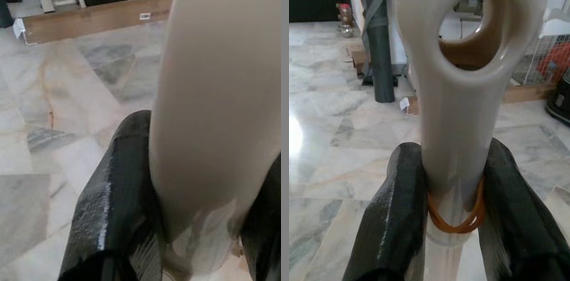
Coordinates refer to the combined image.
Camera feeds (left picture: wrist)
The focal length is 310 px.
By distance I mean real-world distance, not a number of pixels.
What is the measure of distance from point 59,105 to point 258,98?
108.5 cm

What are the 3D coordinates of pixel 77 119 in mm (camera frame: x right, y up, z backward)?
(-210, 71, -1057)

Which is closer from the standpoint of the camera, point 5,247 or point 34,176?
point 5,247

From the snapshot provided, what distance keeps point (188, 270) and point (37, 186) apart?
35.12 inches

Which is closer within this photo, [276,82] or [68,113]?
[276,82]

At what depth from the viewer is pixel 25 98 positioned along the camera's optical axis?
3.680ft

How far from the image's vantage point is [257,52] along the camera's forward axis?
6.3 centimetres

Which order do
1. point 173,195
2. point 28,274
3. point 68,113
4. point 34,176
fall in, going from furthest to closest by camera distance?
point 68,113
point 34,176
point 28,274
point 173,195

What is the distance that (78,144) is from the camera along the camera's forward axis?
99.4 centimetres

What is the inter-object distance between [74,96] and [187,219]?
1.102 metres

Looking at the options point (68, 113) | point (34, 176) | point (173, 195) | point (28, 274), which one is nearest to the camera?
point (173, 195)

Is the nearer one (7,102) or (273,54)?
(273,54)

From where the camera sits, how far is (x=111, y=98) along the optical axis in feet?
3.663

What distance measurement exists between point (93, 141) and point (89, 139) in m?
0.014

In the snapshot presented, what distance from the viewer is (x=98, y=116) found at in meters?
1.062

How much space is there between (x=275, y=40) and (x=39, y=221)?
34.43 inches

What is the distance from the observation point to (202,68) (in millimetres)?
70

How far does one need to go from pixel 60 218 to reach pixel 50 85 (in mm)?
524

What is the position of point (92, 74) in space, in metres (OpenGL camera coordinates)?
(-0.183, 0.251, -1.197)

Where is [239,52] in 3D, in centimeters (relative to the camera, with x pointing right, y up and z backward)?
(2.1, 1.9, -6.4)

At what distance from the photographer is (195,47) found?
69mm

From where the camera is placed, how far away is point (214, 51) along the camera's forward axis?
2.64 inches

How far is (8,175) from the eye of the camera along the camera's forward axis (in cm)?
93.4
